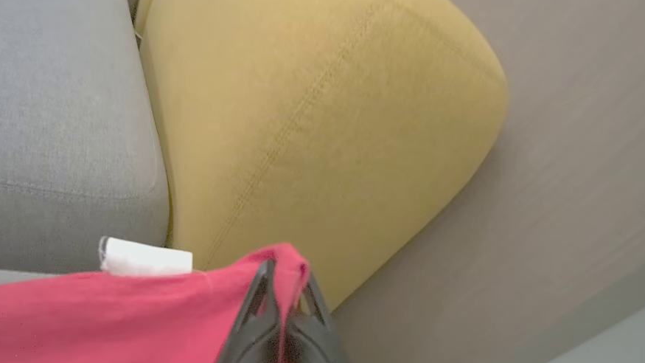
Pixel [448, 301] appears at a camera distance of 52 centimetres.
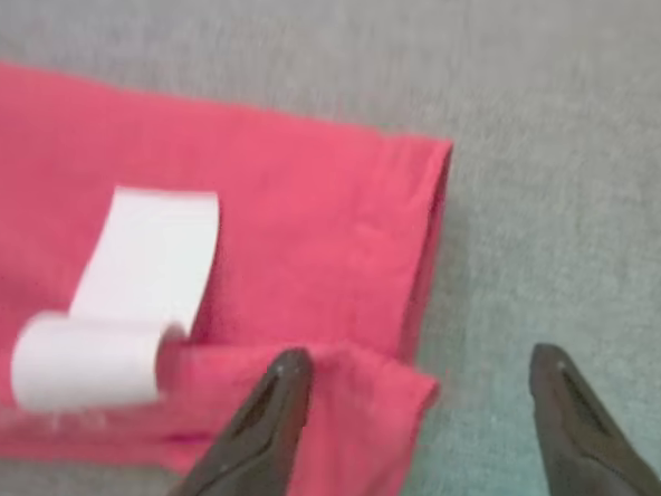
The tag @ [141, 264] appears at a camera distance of 13 centimetres.
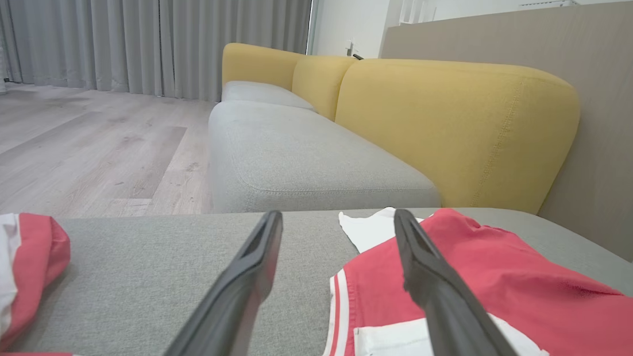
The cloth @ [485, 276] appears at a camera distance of 28 centimetres.
